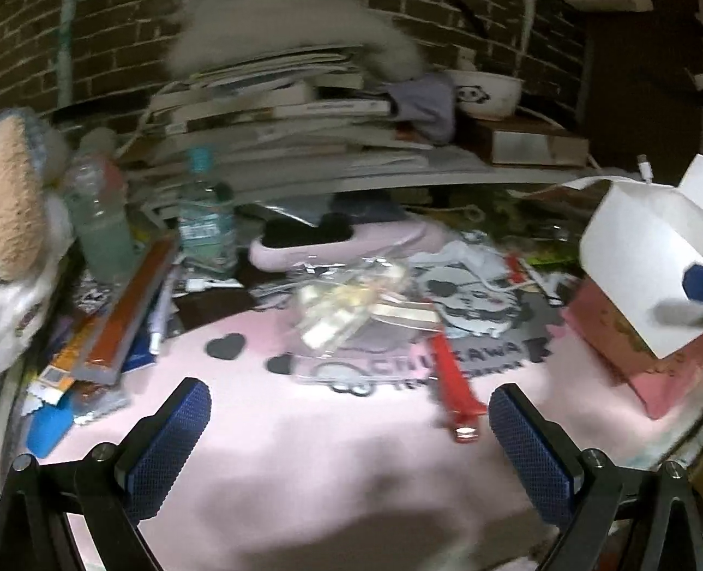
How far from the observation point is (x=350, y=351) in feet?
0.744

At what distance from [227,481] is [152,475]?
0.297ft

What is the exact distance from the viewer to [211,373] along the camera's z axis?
0.196 meters

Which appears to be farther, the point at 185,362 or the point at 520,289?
the point at 520,289

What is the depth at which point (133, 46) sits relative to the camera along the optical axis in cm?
41.5

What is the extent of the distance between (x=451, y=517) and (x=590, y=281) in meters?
0.236

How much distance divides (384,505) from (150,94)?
71.0 centimetres

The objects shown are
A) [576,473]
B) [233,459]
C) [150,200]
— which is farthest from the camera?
[150,200]

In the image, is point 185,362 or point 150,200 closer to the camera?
point 185,362

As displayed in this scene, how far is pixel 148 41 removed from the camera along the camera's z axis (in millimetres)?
419

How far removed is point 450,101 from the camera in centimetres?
35.6

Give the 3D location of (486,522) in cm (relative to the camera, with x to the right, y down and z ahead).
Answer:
(6.9, 12.0, 12.9)

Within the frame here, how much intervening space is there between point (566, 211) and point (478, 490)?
0.380 metres

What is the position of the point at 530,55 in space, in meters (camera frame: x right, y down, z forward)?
(0.418, -0.534, 0.560)

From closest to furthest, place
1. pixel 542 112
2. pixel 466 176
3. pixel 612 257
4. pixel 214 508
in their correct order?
pixel 214 508 < pixel 612 257 < pixel 466 176 < pixel 542 112

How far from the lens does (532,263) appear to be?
1.124ft

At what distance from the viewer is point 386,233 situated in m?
0.316

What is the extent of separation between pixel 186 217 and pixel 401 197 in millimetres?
257

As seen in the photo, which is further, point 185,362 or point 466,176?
point 466,176

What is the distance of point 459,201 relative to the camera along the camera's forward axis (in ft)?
1.413

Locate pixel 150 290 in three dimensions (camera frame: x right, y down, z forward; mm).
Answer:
(-155, 4, 226)

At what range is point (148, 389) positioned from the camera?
0.580 feet

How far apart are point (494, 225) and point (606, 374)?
0.245 m
